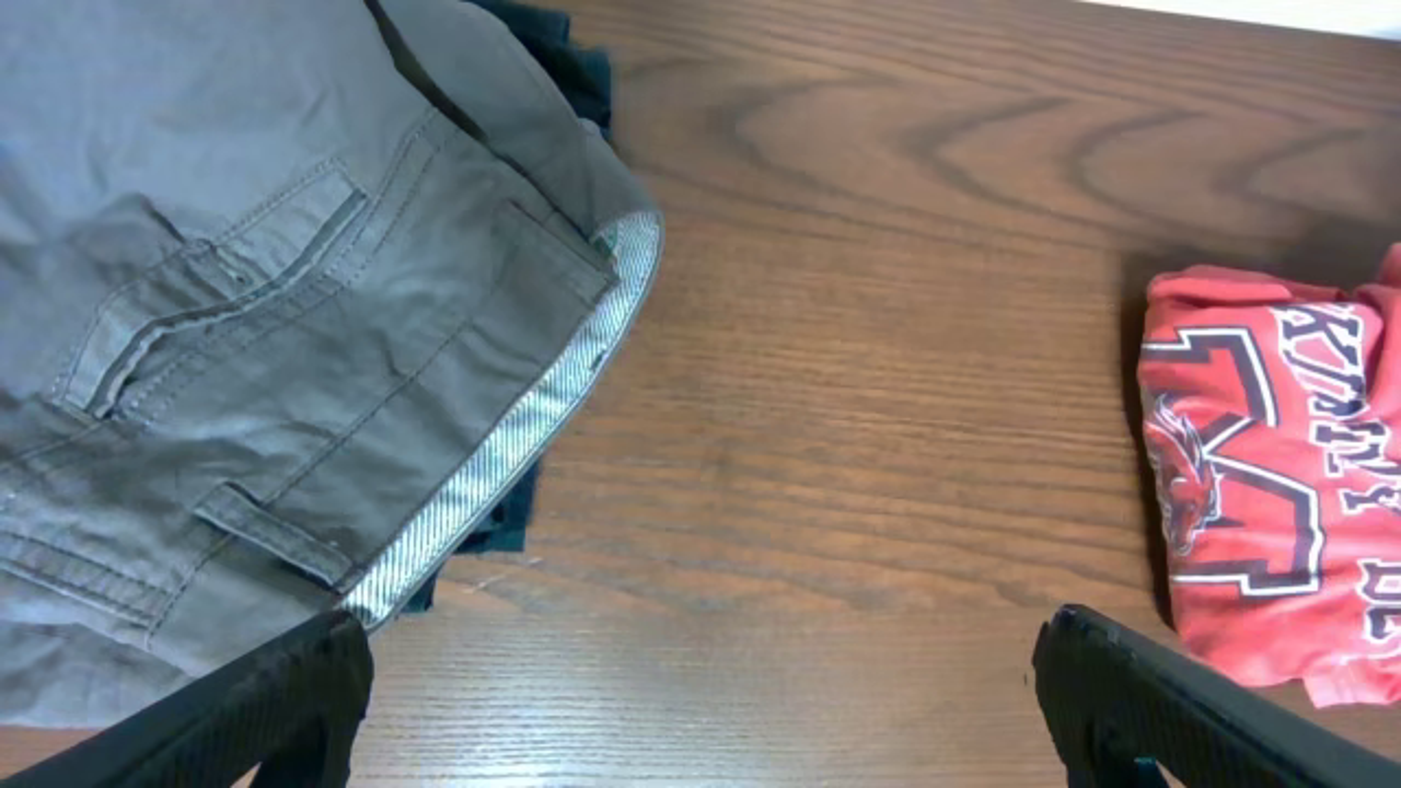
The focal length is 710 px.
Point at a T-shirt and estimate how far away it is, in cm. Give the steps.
Position in the image: (1272, 351)
Edge pixels: (1269, 276), (1269, 684)
Size in the image = 684 - 276 = 408 px
True size: about 19.0 cm
Distance from the camera = focal length * true size / size in the image = 710 * 19.0 / 408 = 33.1 cm
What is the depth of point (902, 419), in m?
0.37
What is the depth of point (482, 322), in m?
0.27
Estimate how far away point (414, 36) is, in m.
0.25
